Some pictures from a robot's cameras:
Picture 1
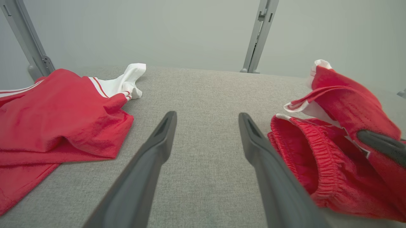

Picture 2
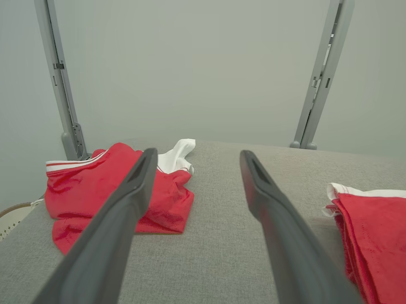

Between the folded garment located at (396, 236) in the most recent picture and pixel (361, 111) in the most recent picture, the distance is 73.2 cm.
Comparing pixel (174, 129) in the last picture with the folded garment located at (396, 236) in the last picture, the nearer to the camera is the folded garment located at (396, 236) in the last picture.
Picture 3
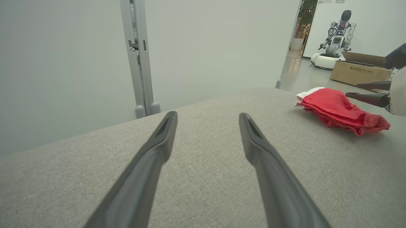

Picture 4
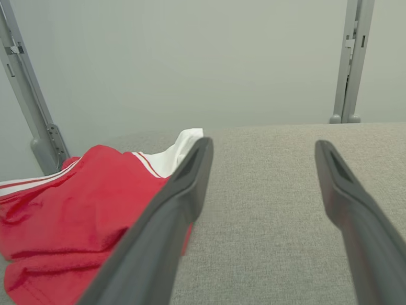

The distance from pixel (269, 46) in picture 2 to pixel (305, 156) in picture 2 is 44.5 cm.
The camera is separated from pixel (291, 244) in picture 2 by 6.5 cm.
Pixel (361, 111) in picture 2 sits 78.8 cm from the camera.
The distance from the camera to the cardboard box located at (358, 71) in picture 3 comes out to 197.6 cm.
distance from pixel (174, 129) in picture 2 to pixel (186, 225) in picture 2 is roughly 64.7 cm
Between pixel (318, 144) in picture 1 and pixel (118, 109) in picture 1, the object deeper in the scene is pixel (118, 109) in picture 1.
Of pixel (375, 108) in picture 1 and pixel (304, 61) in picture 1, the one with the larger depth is pixel (304, 61) in picture 1.
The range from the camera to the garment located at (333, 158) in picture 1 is 14.8 cm.
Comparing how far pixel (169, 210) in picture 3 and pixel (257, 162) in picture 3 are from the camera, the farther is pixel (169, 210) in picture 3.
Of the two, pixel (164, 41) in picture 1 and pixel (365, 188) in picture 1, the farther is pixel (164, 41) in picture 1.
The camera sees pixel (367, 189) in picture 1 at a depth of 13.8 cm.
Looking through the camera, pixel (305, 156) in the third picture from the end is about 48.4 cm away.
